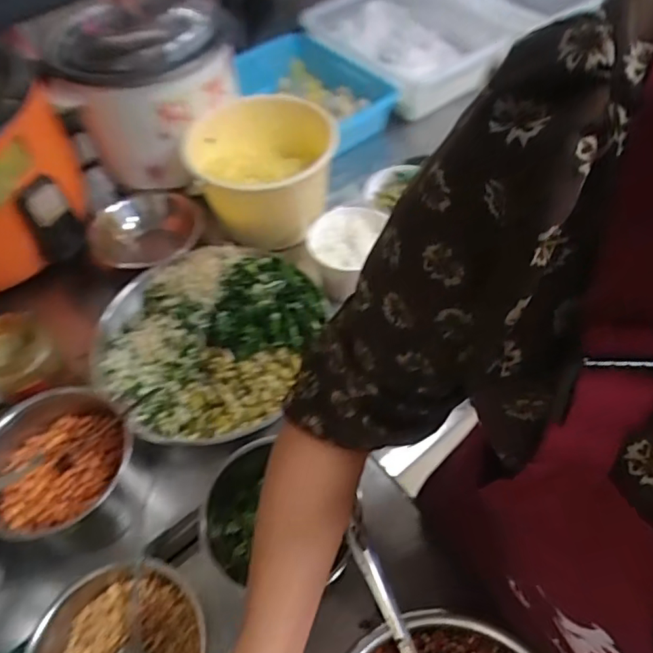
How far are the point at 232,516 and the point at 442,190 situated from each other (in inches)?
19.60

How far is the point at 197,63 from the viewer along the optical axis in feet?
2.413

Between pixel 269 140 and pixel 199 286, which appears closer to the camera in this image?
pixel 199 286

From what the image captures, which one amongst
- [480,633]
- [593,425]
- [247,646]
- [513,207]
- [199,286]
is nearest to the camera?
[513,207]

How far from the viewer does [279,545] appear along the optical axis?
38.9 centimetres

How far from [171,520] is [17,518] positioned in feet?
0.554

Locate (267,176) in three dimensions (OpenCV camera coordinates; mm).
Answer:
(-93, -236, 816)

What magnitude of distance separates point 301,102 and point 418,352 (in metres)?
0.635

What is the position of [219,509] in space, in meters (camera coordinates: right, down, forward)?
(-0.123, 0.211, 0.599)

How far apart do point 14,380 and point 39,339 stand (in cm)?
5.2

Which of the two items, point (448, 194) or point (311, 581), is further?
point (311, 581)

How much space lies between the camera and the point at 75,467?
0.560 m

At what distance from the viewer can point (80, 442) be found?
1.878 ft

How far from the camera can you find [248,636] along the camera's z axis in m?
0.374

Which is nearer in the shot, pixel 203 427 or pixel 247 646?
pixel 247 646

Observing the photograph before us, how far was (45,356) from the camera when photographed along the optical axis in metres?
0.599

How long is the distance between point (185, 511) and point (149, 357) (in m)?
0.196

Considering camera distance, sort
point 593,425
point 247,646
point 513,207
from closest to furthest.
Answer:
point 513,207 → point 593,425 → point 247,646

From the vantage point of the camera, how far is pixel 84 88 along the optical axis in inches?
28.03

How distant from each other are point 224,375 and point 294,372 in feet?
0.281

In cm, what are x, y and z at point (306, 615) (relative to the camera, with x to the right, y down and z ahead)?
(-1.5, 21.6, 39.0)

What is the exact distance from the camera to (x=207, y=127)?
2.535 feet

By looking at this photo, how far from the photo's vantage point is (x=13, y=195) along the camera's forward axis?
0.662 meters
